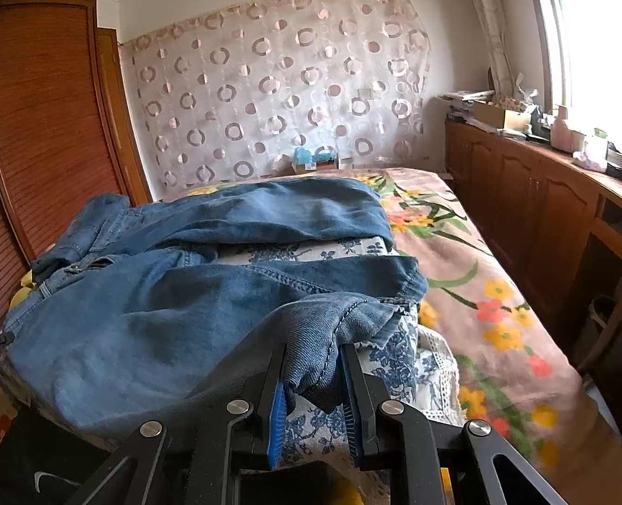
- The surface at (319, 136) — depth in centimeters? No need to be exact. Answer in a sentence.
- Relative to the camera, the surface at (319, 136) sits at a depth of 204 centimeters.
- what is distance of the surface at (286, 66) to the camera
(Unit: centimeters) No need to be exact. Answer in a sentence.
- The surface at (286, 66) appears at a camera distance of 178 centimeters.
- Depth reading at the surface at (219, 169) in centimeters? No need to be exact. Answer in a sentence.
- The depth of the surface at (219, 169) is 219 centimeters.
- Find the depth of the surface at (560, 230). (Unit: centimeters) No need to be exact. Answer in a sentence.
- The distance between the lens and the surface at (560, 230) is 94 centimeters.
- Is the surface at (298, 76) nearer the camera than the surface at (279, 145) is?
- yes
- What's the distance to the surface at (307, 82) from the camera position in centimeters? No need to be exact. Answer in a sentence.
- From the viewpoint of this photo, the surface at (307, 82) is 184 centimeters away.
